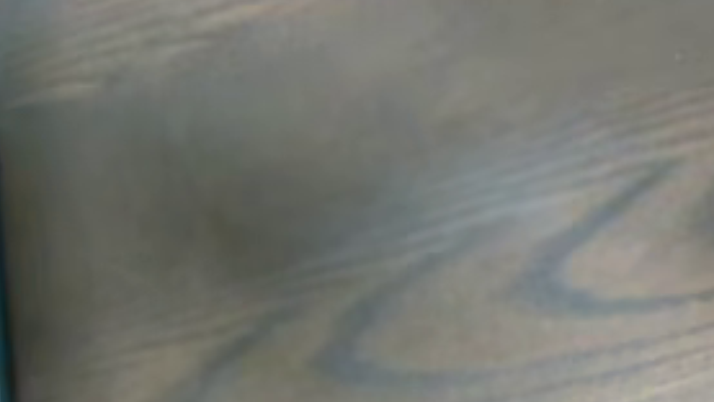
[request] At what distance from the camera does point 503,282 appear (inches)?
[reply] 18.0 inches.
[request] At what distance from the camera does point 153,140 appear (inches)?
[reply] 19.7 inches.
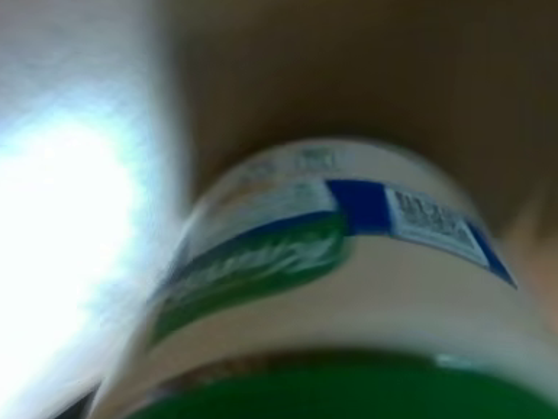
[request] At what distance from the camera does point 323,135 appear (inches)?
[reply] 3.8 inches.
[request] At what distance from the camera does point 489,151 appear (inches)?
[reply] 4.0 inches.
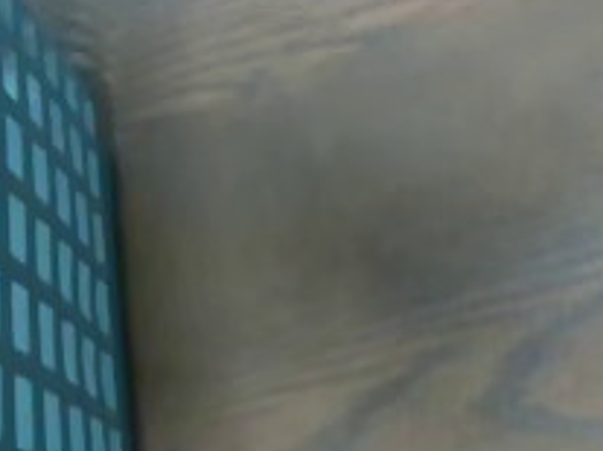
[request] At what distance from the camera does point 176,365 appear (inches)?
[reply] 19.2 inches.
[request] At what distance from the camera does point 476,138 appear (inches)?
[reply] 19.3 inches.
